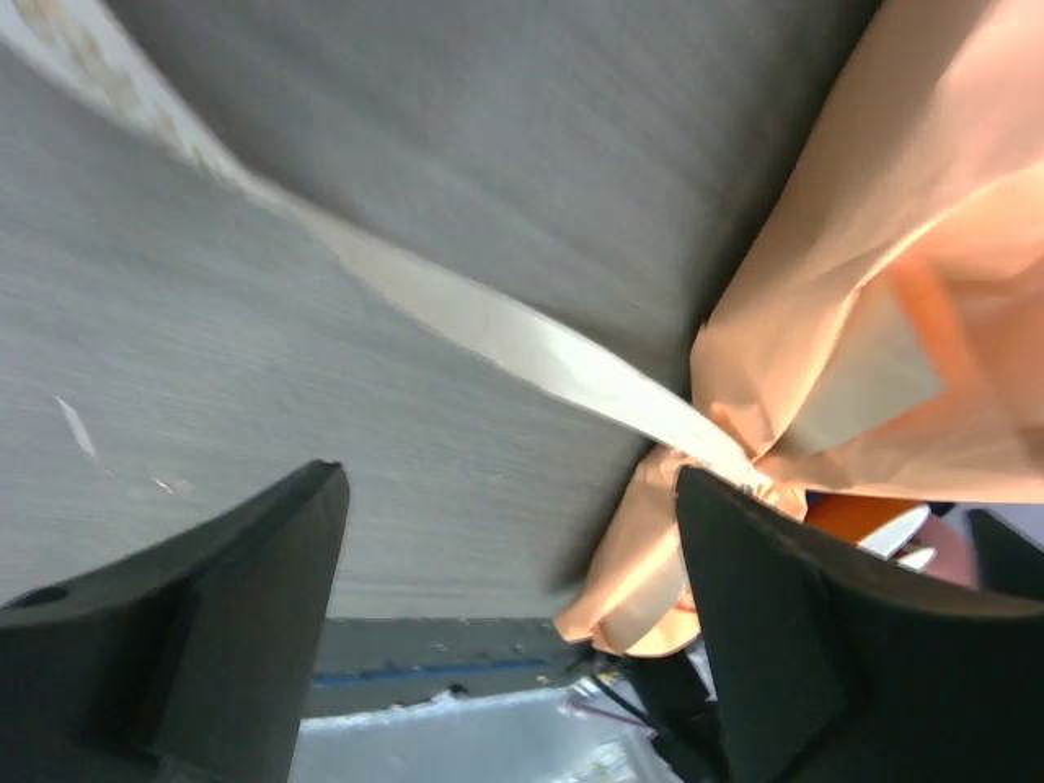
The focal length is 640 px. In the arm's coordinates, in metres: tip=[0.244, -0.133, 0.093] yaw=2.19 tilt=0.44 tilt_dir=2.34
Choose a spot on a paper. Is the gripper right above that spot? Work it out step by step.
Paper: at (880, 294)
Spot straight below the gripper: (400, 283)
Offset right in the picture: about 0.137 m
Offset up in the picture: about -0.003 m
Picture right, in the arm's axes = (cos(yaw), sin(yaw)) = (cos(2.19), sin(2.19)) = (-0.580, 0.814)
Picture up, in the arm's axes = (-sin(yaw), cos(yaw)) = (-0.814, -0.580)
Move = offset right * picture right + offset up * picture up = 0.137 * (-0.580, 0.814) + (-0.003) * (-0.814, -0.580) = (-0.077, 0.113) m
Target = tip + move = (0.244, -0.133) + (-0.077, 0.113) = (0.167, -0.020) m
Distance to move = sqrt((-0.077)^2 + 0.113^2) = 0.137 m
Lined up (within 0.02 m)? 0.137 >= 0.02, so no
